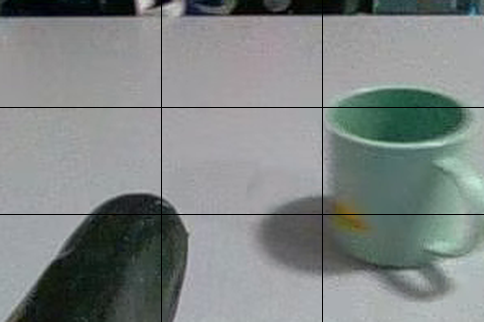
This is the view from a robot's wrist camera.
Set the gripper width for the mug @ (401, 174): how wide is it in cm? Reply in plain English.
Edge to edge, the mug @ (401, 174) spans 7.9 cm.

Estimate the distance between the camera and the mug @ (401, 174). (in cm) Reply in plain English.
Measured from the camera, the mug @ (401, 174) is 33.2 cm away.

